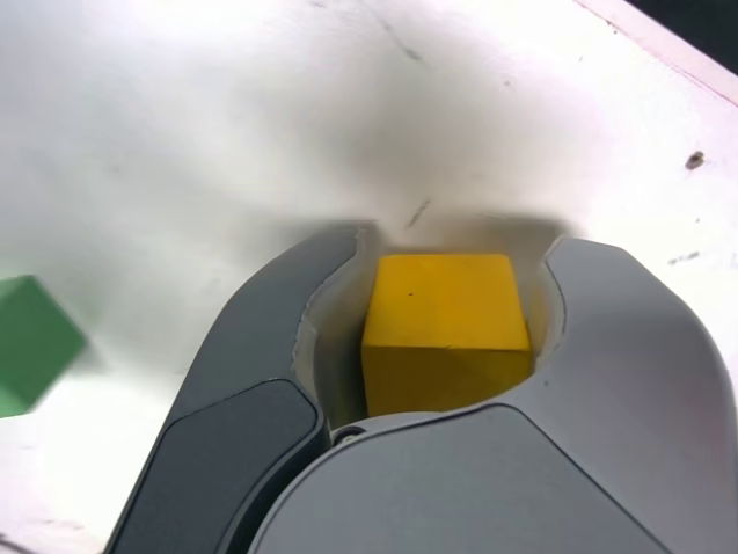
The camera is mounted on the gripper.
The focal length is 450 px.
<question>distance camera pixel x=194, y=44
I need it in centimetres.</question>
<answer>12.7</answer>
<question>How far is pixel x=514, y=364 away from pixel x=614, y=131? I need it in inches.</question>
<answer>3.0</answer>
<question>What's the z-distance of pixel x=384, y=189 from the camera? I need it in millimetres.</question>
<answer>148</answer>
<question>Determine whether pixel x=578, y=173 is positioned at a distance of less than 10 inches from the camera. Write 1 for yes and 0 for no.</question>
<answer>1</answer>
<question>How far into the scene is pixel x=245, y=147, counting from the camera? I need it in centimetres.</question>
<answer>14.4</answer>
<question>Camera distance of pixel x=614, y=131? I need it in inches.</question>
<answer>5.1</answer>
